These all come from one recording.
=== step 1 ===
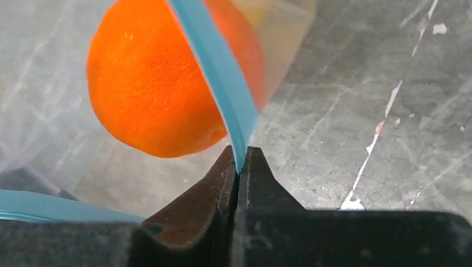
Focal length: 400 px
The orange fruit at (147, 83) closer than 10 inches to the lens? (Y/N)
Y.

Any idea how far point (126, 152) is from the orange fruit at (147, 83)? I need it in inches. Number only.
9.0

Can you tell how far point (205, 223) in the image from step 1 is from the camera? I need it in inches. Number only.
3.1

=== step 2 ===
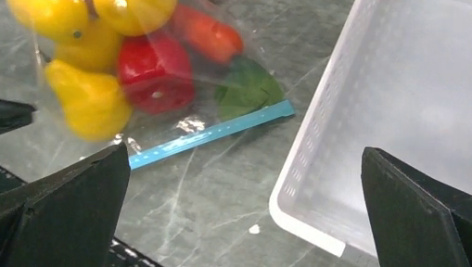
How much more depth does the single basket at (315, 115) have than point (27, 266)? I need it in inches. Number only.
9.6

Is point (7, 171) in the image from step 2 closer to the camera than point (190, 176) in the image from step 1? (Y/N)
N.

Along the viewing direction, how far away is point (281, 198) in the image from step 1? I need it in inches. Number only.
3.7

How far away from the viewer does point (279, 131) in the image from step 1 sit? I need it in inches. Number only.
11.3

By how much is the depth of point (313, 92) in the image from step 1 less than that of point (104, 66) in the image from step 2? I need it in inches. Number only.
5.4

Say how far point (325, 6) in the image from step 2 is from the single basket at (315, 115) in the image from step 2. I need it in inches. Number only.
6.2

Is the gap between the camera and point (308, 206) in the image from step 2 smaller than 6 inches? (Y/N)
N.

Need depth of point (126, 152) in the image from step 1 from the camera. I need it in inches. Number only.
14.4

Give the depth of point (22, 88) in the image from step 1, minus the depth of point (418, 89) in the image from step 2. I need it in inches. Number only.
2.3

